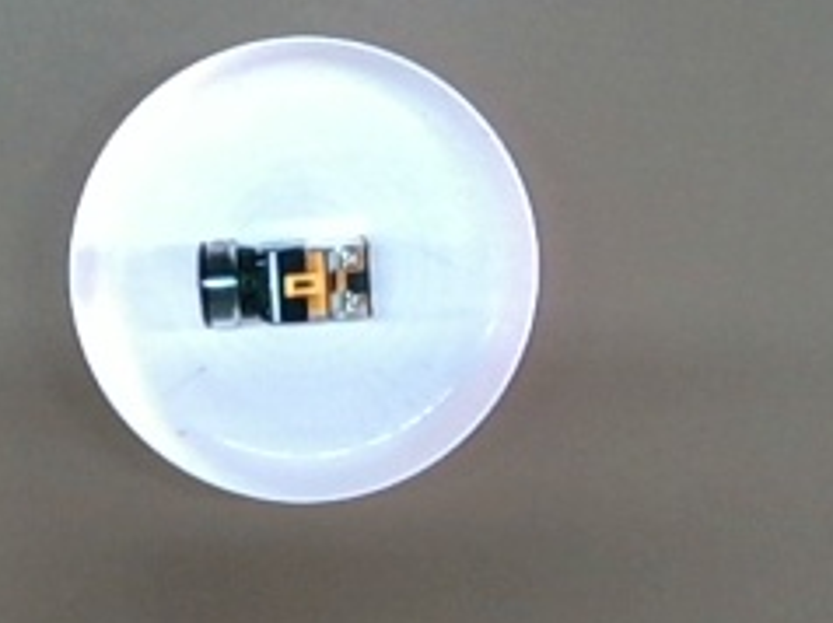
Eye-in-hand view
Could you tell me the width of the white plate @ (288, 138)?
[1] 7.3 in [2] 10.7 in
[1]
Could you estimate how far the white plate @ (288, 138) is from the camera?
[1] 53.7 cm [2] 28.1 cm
[1]
